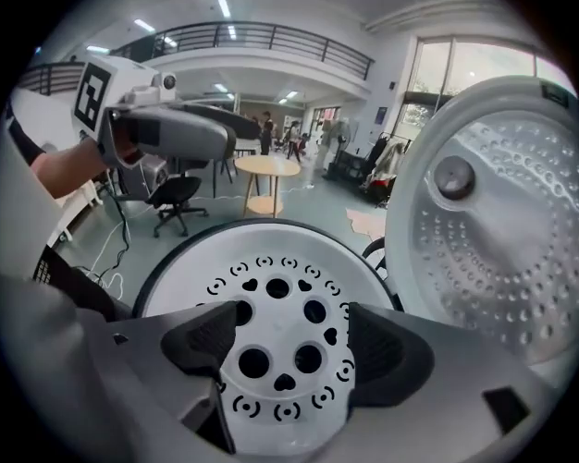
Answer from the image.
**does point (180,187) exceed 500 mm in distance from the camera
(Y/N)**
Y.

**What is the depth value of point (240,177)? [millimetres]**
2683 mm from the camera.

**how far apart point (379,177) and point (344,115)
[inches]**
Best guess: 117.7 in.

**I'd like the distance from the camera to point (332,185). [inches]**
It's roughly 134.9 in from the lens.

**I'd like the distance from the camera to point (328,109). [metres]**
Somewhere near 4.512 m.

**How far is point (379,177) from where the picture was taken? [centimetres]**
Point (379,177) sits about 276.8 cm away.

